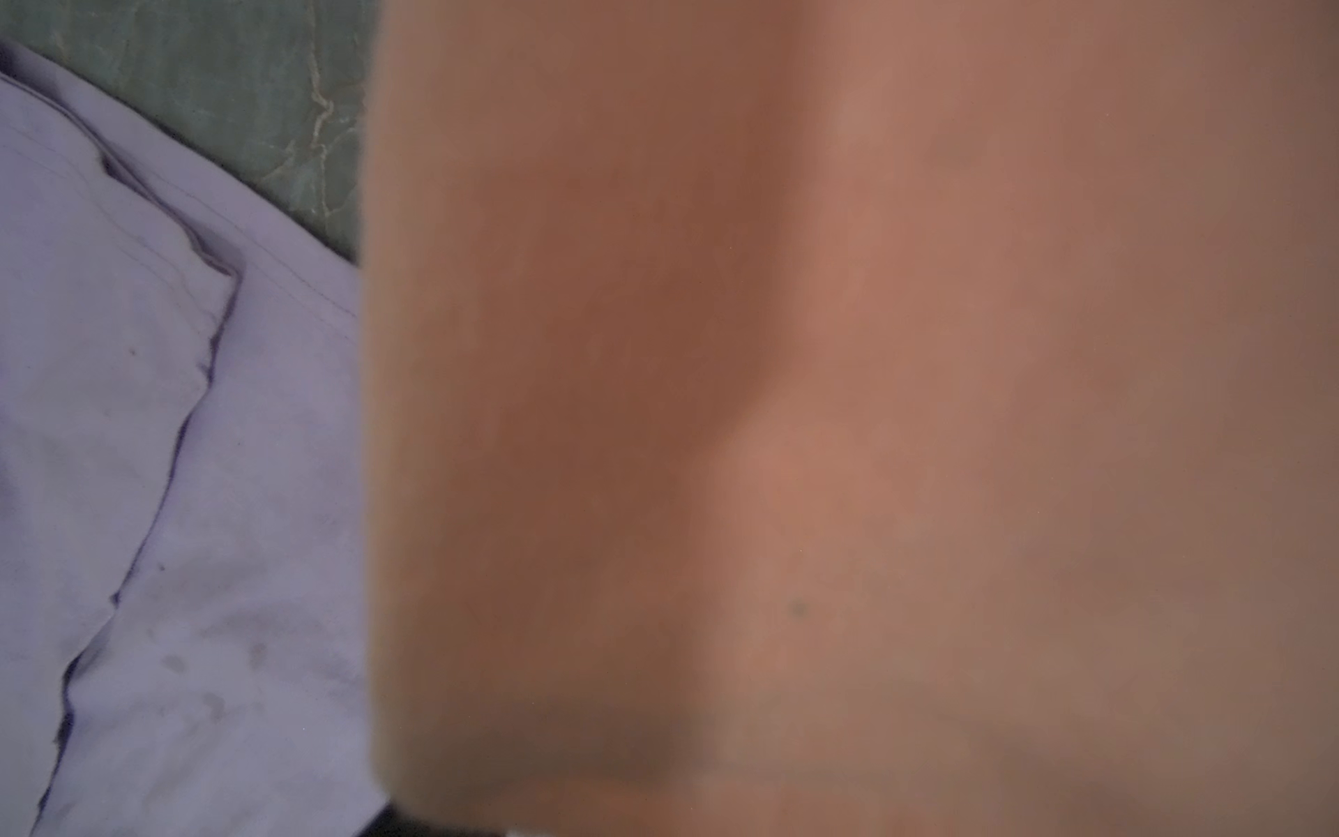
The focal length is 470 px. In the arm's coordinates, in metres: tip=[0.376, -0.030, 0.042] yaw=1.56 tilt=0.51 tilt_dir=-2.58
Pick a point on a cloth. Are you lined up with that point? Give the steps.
Cloth: pixel (216, 681)
Where the gripper would land: (668, 618)
Offset right in the image ≈ -0.166 m
Offset up in the image ≈ -0.041 m
Image right, in the arm's axes = (cos(yaw), sin(yaw)) = (cos(1.56), sin(1.56)) = (0.011, 1.000)
Image up, in the arm's axes = (-sin(yaw), cos(yaw)) = (-1.000, 0.011)
Move = offset right × image right + offset up × image up = -0.166 × (0.011, 1.000) + (-0.041) × (-1.000, 0.011) = (0.039, -0.166) m
Target = tip + move = (0.376, -0.030) + (0.039, -0.166) = (0.415, -0.196) m
Distance to move = √(0.039² + (-0.166)²) = 0.171 m
Lined up (within 0.02 m)? 0.171 ≥ 0.02, so no
